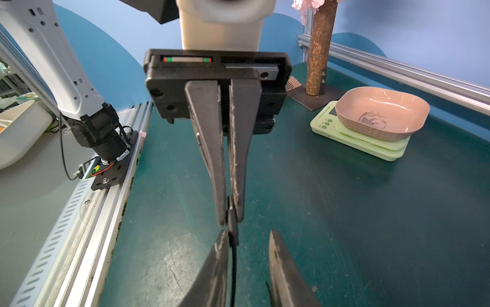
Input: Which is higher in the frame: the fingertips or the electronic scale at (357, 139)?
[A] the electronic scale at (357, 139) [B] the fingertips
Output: A
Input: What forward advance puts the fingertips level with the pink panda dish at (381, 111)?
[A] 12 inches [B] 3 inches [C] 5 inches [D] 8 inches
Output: A
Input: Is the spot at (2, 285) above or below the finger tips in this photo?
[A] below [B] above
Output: A
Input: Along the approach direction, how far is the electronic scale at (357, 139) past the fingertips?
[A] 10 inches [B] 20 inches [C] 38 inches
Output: A
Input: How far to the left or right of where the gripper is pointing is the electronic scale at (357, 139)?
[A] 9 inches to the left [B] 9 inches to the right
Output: B
